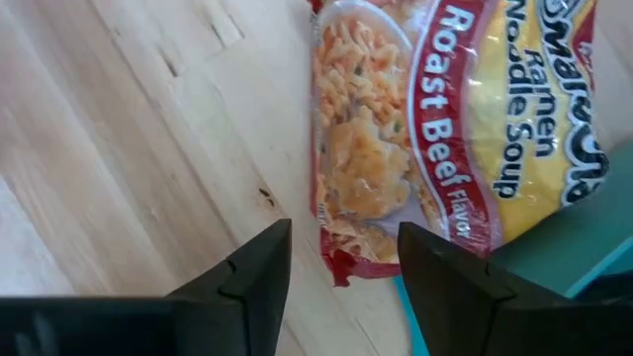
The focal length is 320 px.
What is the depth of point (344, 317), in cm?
15.6
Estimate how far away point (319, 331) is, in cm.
15.6
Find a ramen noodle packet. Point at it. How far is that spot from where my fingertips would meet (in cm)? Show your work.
Where the fingertips would meet: pixel (347, 234), depth ≈ 10.9 cm
Ramen noodle packet: pixel (456, 148), depth ≈ 10.7 cm
Forward = object depth - fingertip depth = 10.7 - 10.9 = -0.2 cm
Right of the fingertips ≈ 3.6 cm
Down from the fingertips ≈ -2.9 cm
Distance = √(forward² + right² + down²) = √((-0.2)² + 3.6² + (-2.9)²) = 4.6 cm
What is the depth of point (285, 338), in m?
0.15
